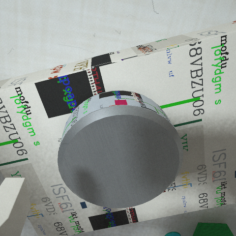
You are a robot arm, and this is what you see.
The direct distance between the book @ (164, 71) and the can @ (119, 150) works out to 6 cm.
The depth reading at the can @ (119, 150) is 14 cm.
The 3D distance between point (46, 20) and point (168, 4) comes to 9 cm.
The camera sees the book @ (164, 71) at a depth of 16 cm.
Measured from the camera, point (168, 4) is 17 cm away.
